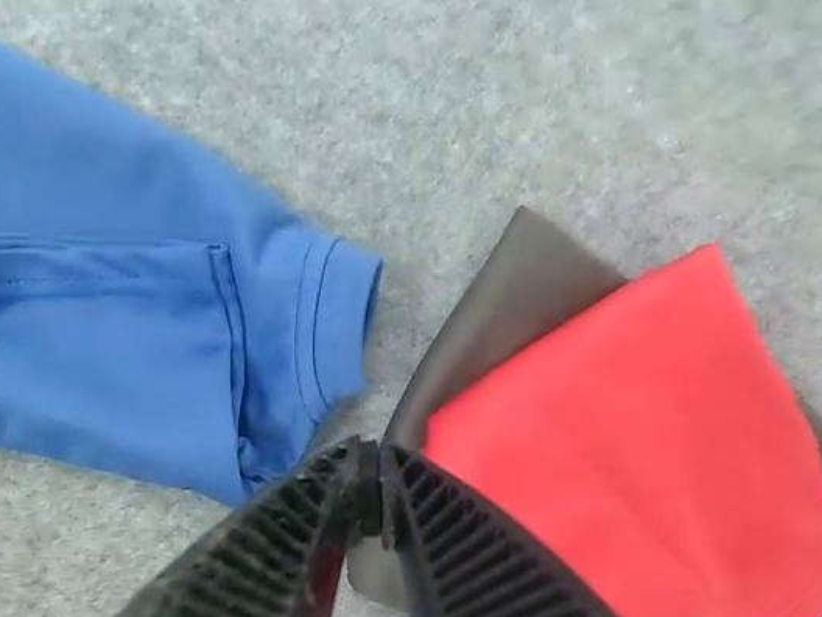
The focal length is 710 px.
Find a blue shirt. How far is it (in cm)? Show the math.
Pixel: (142, 318)
Edge pixels: (80, 463), (163, 126)
Size in the image = sqrt((163 - 80)^2 + (463 - 126)^2) = 347 px
Physical size ≈ 11.9 cm
Depth = focal length * physical size / size in the image = 710 * 11.9 / 347 = 24.3 cm
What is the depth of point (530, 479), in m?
0.24
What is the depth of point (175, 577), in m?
0.09
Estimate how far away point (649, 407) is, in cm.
26.1
